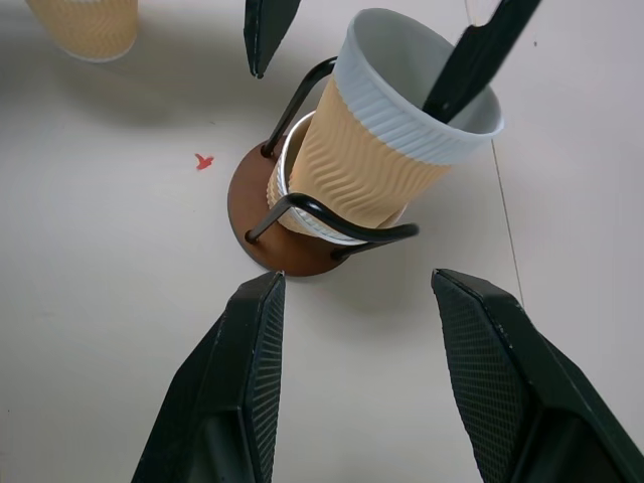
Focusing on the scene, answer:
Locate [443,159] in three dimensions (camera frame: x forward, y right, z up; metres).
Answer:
(0.161, 0.051, 0.033)

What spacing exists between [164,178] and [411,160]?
18.1 centimetres

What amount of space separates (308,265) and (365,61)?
0.553 feet

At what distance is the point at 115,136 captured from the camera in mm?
265

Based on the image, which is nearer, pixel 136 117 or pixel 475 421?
pixel 475 421

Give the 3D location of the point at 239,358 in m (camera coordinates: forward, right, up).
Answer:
(0.066, -0.013, -0.019)

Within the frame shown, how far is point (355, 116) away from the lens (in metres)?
0.157

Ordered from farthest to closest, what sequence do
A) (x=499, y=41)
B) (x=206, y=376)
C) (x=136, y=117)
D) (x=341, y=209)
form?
(x=136, y=117), (x=341, y=209), (x=499, y=41), (x=206, y=376)

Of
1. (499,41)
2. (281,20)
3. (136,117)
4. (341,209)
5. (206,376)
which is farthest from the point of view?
(136,117)

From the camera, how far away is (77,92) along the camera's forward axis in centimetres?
26.2

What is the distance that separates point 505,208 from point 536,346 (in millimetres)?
345

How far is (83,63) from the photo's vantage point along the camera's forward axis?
0.265 metres

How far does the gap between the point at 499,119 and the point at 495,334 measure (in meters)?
0.131

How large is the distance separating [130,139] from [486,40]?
8.95 inches

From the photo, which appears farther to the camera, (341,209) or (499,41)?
(341,209)

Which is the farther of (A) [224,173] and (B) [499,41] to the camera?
(A) [224,173]

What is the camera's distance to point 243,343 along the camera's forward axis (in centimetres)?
6.8

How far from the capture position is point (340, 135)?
0.169m

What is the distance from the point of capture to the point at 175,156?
27.7 centimetres

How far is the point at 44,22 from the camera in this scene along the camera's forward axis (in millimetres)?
234

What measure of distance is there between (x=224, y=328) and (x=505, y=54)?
0.136 meters

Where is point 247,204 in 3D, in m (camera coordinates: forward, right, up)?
(0.283, -0.049, 0.026)

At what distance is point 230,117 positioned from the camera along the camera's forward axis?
0.294m
